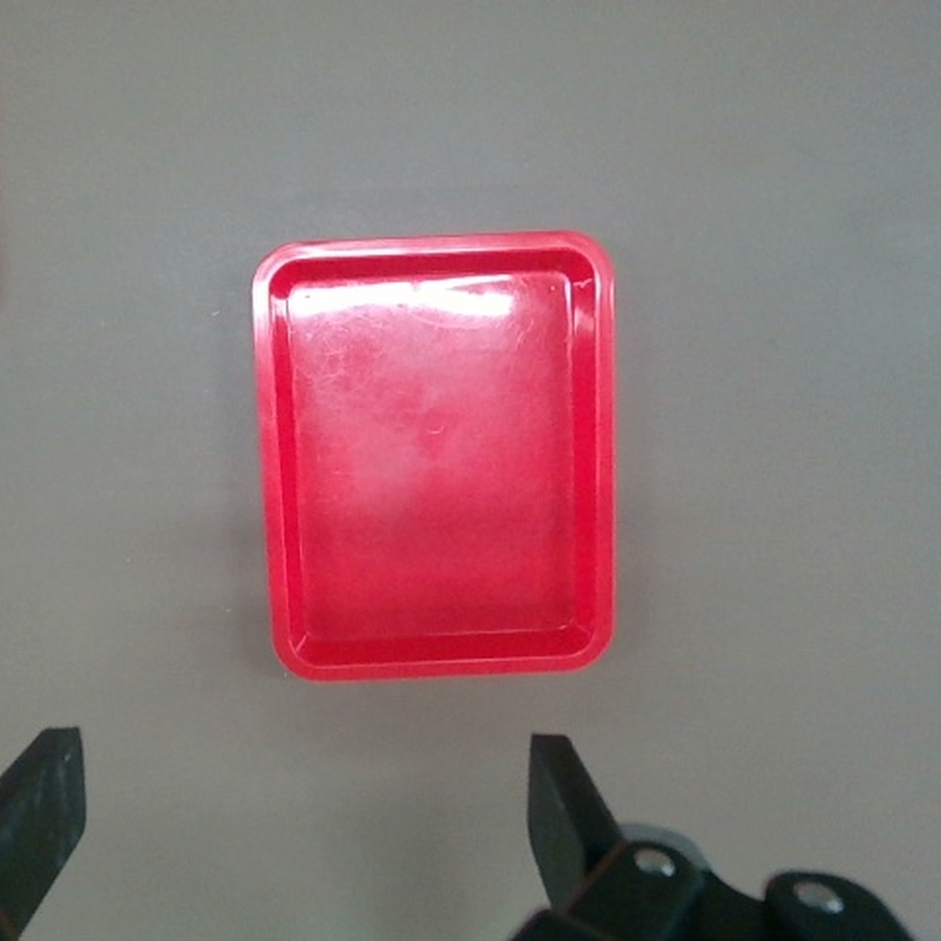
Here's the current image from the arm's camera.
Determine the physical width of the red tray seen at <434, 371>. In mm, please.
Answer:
265 millimeters.
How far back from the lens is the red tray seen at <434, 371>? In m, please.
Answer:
0.589 meters.
